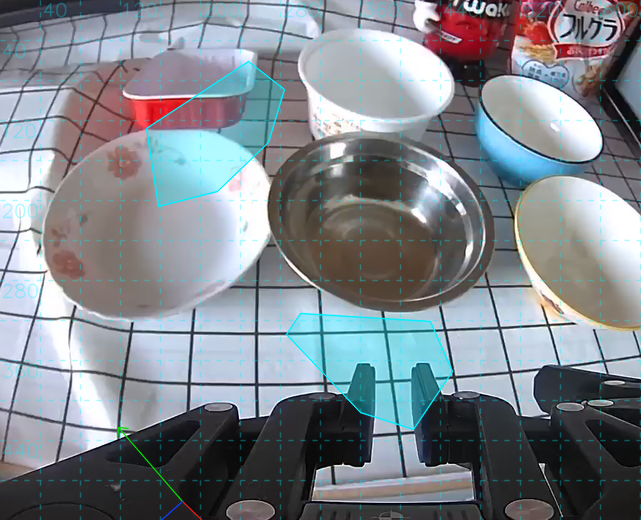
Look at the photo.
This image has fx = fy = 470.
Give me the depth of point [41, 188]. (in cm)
37.1 centimetres

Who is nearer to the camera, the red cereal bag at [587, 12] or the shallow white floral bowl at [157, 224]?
The shallow white floral bowl

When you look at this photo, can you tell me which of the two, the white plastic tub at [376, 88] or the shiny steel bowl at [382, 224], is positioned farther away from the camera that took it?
The white plastic tub

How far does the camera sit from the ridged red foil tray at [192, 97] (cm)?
37.6 centimetres

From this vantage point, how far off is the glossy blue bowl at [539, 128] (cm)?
47.9 centimetres

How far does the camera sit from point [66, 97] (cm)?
41.3 centimetres

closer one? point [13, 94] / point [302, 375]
Point [302, 375]

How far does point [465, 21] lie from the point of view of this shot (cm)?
46.9 centimetres

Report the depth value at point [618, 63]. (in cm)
54.6 centimetres

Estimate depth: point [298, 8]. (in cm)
51.5 centimetres

